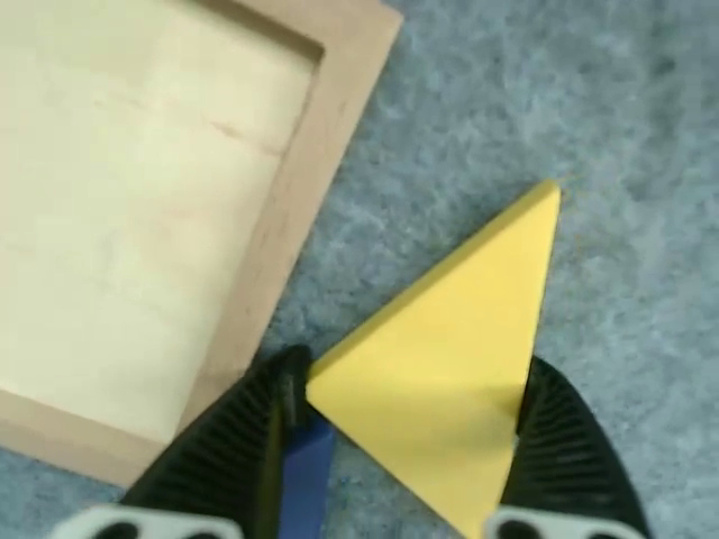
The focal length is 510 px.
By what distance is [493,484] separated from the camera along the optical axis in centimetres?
11.5

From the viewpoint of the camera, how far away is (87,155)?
95mm

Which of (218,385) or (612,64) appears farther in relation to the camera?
(218,385)

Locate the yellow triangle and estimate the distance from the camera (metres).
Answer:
(451, 359), 0.102 metres

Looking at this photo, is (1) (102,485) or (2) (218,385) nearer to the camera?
(2) (218,385)

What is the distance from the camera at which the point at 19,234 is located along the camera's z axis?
10.2 centimetres

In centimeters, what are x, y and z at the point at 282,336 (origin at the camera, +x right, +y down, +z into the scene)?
(-2.0, 1.5, 11.4)

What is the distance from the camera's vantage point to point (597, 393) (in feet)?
0.384

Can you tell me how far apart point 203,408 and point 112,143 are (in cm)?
5.8

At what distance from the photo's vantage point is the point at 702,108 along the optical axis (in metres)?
0.089

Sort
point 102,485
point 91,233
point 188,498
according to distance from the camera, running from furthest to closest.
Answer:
1. point 102,485
2. point 91,233
3. point 188,498

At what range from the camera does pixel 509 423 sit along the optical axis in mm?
108

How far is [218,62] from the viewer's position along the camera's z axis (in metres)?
0.088

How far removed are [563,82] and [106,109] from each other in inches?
3.20

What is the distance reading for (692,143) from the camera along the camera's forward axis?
9.2 centimetres

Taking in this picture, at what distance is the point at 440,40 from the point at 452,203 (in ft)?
0.095

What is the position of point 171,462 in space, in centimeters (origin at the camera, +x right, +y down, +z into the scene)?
(-3.3, 3.2, 8.4)
